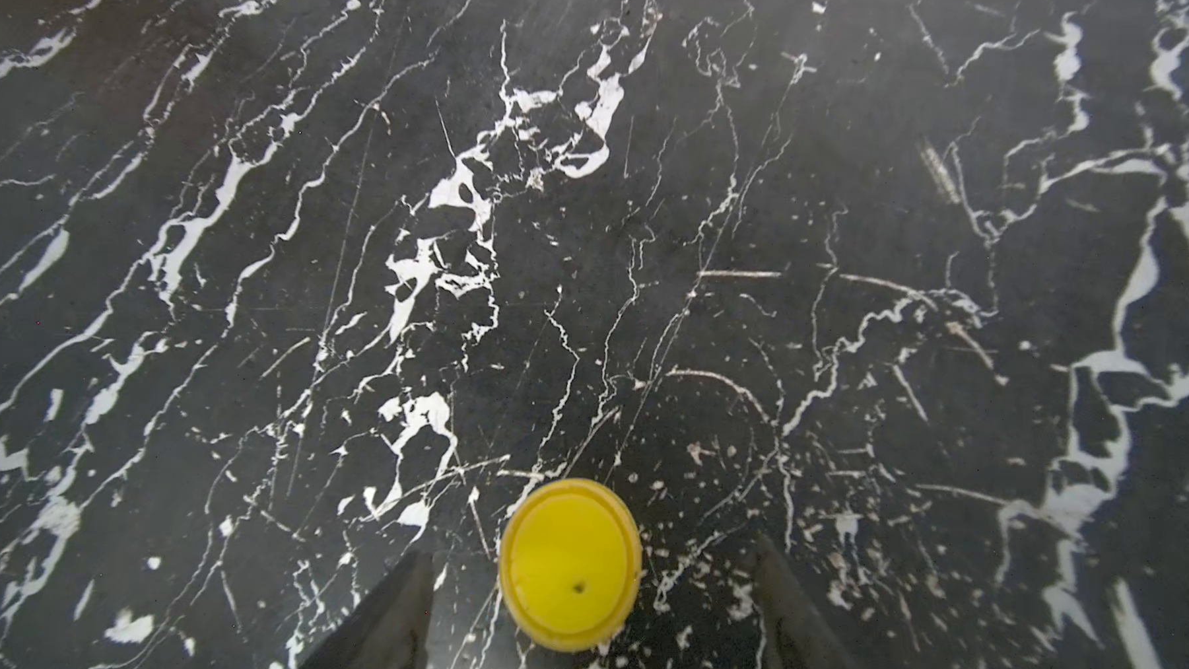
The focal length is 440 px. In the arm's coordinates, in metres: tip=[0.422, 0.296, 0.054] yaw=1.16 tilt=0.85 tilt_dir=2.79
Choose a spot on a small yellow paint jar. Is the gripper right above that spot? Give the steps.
Small yellow paint jar: at (570, 563)
Spot straight below the gripper: (601, 569)
Error right in the image ≈ -0.007 m
Error up in the image ≈ 0.001 m
Image right, in the arm's axes = (cos(yaw), sin(yaw)) = (cos(1.16), sin(1.16)) = (0.399, 0.917)
Image up, in the arm's axes = (-sin(yaw), cos(yaw)) = (-0.917, 0.399)
Move = error right × image right + error up × image up = -0.007 × (0.399, 0.917) + 0.001 × (-0.917, 0.399) = (-0.004, -0.006) m
New position = tip + move = (0.422, 0.296) + (-0.004, -0.006) = (0.418, 0.290) m
Length of the move = √((-0.004)² + (-0.006)²) = 0.007 m
Lined up (within 0.02 m)? 0.007 < 0.02, so yes
